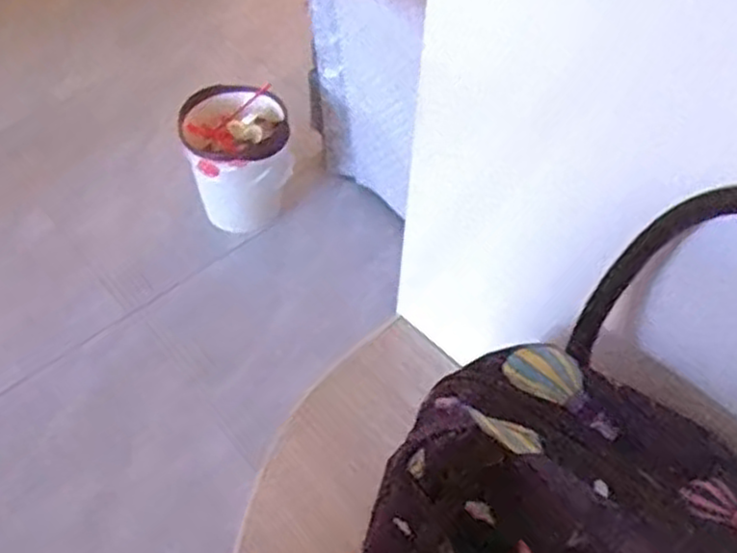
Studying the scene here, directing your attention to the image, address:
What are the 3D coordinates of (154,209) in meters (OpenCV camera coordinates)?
(-0.537, -0.168, 1.848)

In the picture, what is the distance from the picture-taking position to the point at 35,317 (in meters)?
1.736

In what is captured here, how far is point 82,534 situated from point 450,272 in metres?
1.224

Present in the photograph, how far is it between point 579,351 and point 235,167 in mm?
1354

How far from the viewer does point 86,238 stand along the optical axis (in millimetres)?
1809

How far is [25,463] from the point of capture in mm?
1540

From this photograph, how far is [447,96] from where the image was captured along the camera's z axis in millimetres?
496

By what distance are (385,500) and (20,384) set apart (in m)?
1.382

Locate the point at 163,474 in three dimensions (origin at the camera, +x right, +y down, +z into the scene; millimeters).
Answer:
(-430, 410, 1576)

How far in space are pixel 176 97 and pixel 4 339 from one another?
1284 mm

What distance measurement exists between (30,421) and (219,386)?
406 mm

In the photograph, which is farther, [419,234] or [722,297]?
[419,234]

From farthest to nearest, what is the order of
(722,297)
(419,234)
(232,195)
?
(232,195) > (419,234) > (722,297)

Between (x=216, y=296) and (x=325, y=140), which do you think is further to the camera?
(x=325, y=140)

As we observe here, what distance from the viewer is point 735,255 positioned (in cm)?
40.3

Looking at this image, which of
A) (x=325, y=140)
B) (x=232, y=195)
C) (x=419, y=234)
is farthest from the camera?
(x=325, y=140)

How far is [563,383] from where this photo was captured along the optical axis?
17.10 inches

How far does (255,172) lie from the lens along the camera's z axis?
1.716 metres

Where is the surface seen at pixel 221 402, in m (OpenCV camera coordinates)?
(-0.326, 0.273, 1.660)

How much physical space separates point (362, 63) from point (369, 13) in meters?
0.132

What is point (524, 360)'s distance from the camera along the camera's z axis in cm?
44.6

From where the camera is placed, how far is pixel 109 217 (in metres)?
1.829
